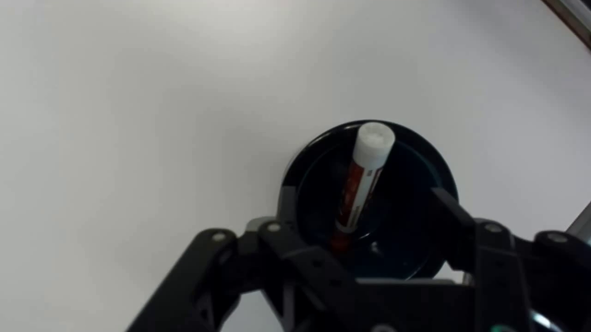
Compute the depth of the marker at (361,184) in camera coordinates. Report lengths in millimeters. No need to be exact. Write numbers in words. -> One hundred eighty-three millimetres.
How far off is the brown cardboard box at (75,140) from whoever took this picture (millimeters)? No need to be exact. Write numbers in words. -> Not in this picture.
